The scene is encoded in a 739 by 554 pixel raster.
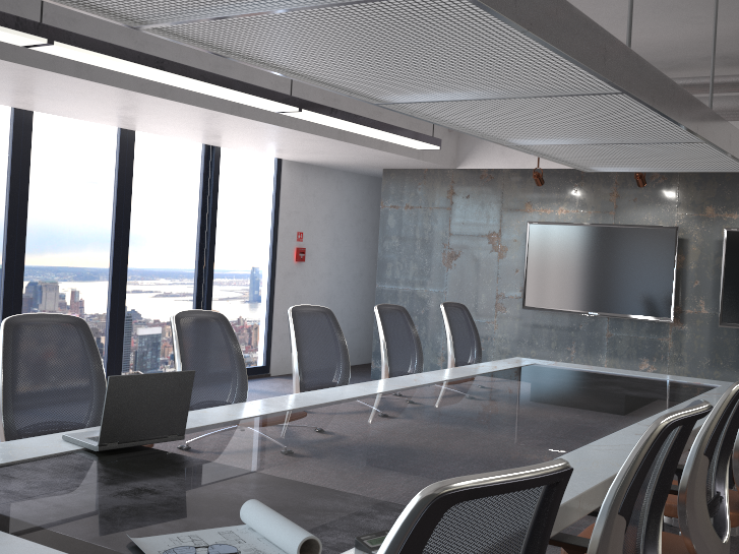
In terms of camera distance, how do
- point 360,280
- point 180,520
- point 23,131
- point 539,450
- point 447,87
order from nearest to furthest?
1. point 180,520
2. point 539,450
3. point 447,87
4. point 23,131
5. point 360,280

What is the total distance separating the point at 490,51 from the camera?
341 cm

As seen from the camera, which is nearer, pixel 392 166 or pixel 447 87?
pixel 447 87

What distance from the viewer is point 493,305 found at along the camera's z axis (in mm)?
10033

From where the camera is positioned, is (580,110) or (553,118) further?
(553,118)

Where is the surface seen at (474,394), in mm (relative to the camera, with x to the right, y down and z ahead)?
(595, 668, 5117)

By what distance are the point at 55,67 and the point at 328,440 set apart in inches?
133

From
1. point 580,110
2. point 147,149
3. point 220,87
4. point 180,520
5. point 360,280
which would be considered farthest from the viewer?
point 360,280

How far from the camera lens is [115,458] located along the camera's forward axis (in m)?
3.20

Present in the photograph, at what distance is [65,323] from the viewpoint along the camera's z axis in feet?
13.4

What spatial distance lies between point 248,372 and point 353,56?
7.13 metres

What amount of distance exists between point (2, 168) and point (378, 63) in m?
5.00

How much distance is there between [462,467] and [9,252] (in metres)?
5.66

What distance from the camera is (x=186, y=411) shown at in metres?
3.50

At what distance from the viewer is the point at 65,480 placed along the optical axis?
9.49 feet

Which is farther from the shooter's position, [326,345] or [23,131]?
[23,131]

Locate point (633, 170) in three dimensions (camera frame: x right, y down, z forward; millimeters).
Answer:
(2134, -862, 7192)

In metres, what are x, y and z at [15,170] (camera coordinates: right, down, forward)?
(-3.01, -0.91, 7.76)

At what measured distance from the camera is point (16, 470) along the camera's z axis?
299cm

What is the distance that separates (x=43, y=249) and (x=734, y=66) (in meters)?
6.33

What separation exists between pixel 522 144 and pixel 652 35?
1858 mm

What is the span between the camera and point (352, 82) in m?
4.24

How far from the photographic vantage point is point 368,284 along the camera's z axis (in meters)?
12.3
